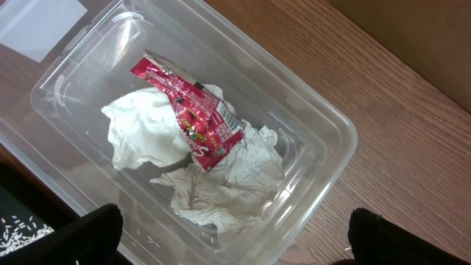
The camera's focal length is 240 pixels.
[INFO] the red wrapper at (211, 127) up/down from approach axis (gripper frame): down: 3.2 cm
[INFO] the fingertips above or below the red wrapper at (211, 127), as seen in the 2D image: below
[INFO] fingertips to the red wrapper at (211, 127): 15.9 cm
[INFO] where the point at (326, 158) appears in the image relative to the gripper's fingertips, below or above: above
